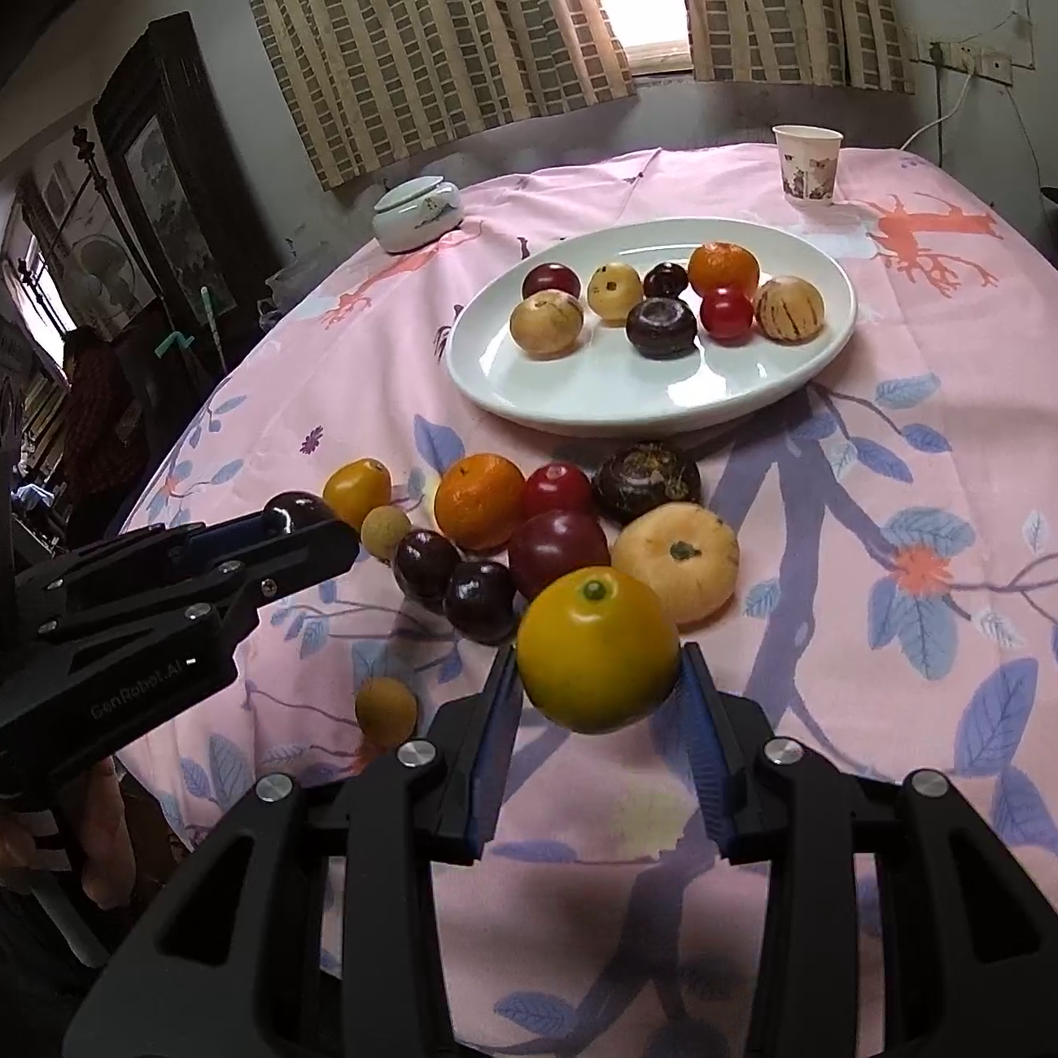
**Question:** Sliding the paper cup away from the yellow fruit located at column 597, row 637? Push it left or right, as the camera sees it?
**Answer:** Right.

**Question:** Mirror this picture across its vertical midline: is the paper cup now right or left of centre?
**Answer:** Left.

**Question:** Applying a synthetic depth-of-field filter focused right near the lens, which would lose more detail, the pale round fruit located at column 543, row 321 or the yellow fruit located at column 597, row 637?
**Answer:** The pale round fruit.

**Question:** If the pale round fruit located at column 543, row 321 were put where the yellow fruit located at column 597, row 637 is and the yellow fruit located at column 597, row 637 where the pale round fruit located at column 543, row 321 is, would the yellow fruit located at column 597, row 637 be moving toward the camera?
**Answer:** No.

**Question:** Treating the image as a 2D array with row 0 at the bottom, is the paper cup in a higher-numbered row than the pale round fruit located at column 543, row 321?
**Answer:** Yes.

